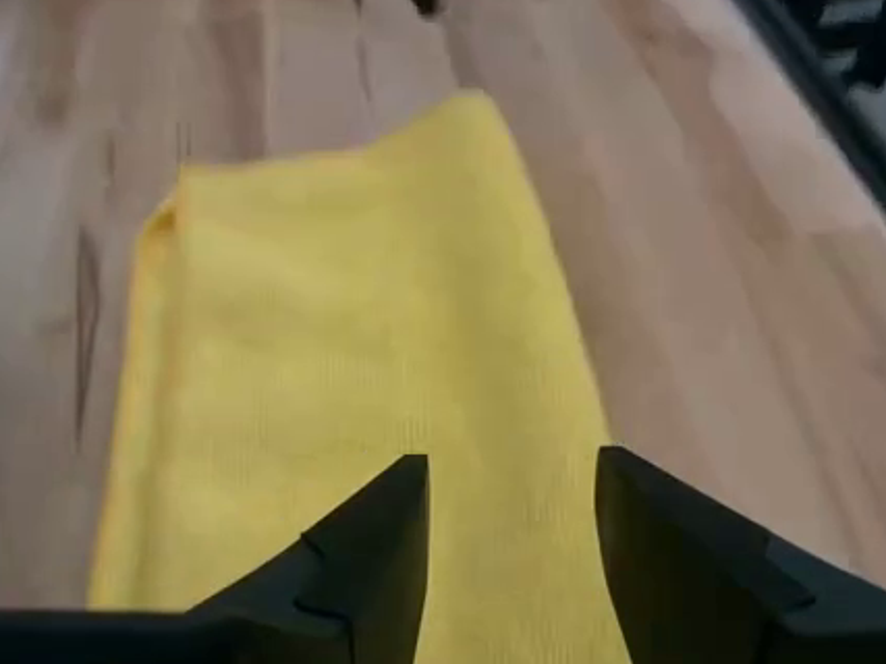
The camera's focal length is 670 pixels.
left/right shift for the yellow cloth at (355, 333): 4.5 cm left
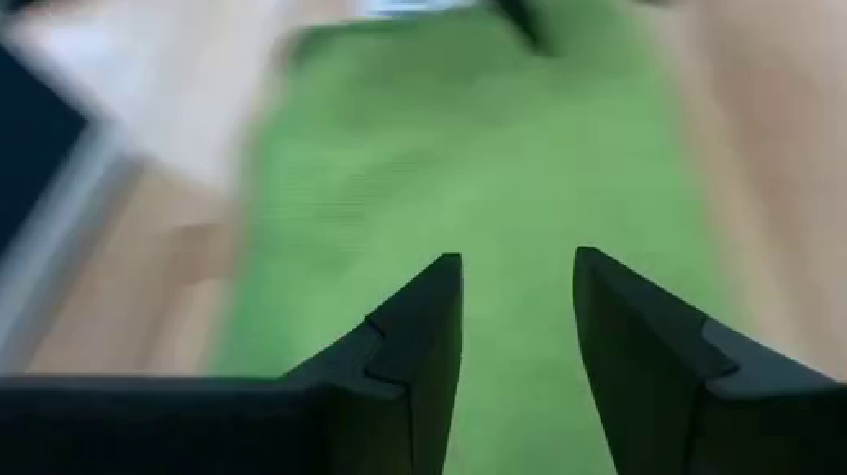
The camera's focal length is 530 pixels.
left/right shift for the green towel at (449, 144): 2.1 cm left
